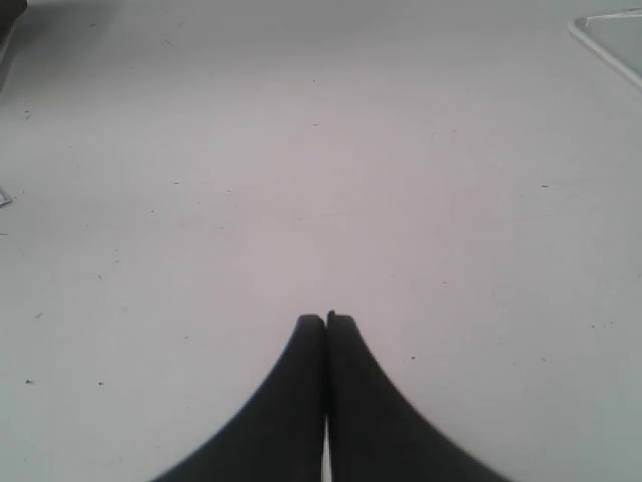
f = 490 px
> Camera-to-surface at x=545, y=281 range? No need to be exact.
286 mm
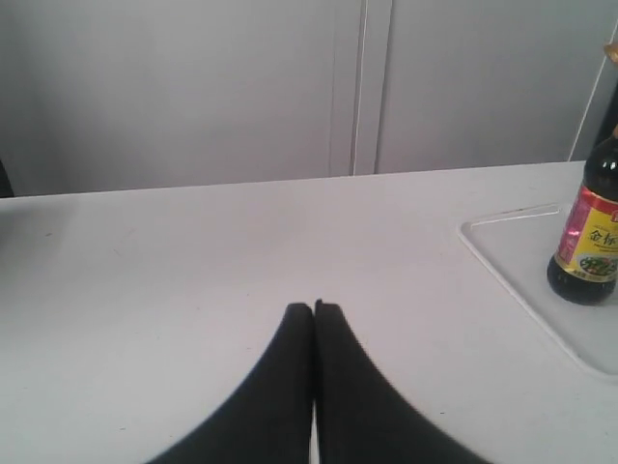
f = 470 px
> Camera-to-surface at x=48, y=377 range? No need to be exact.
431 mm
